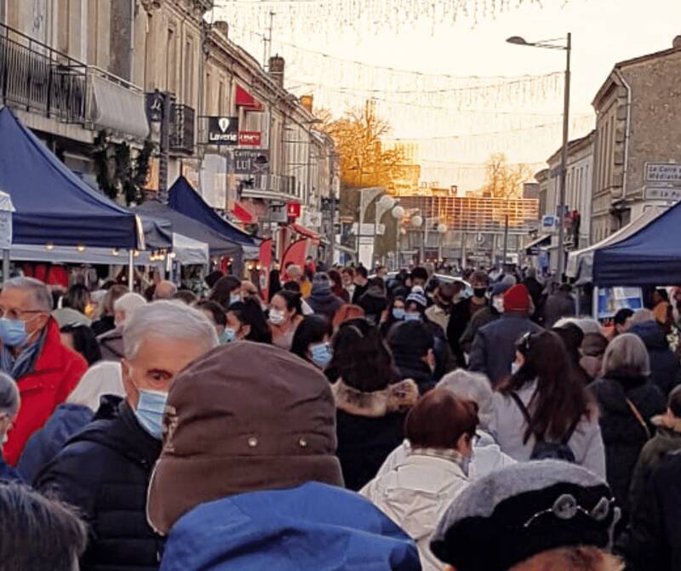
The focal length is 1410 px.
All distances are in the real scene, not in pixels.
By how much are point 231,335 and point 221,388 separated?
7.84 metres

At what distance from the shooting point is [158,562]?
372 centimetres

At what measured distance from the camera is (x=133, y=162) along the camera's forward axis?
26.1 m

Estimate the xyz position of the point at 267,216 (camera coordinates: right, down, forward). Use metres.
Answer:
(-2.73, -2.59, 53.03)

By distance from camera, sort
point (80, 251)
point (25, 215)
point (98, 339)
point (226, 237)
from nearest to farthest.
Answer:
1. point (98, 339)
2. point (25, 215)
3. point (80, 251)
4. point (226, 237)

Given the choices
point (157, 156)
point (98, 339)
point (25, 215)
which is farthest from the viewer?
point (157, 156)

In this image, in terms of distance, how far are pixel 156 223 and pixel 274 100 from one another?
47.3 m

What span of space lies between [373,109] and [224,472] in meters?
71.3

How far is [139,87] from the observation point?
3184 cm

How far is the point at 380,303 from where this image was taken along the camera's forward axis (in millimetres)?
17859

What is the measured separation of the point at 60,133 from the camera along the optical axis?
23.2m

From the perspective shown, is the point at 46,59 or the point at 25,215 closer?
the point at 25,215

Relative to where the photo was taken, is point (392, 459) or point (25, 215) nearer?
point (392, 459)

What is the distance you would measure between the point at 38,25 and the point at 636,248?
565 inches

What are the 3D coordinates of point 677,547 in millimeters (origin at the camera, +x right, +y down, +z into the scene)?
(1322, 1029, 5547)

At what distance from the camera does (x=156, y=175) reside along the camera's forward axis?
33.3 metres

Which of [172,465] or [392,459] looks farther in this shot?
[392,459]

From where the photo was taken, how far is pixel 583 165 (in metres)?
72.1

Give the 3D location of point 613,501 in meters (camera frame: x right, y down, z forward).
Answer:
(0.51, 0.40, 2.64)

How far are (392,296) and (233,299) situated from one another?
6.43 metres

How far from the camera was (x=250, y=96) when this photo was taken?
50.7m

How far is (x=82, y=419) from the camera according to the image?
5.14m

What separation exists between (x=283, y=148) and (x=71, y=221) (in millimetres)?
54627
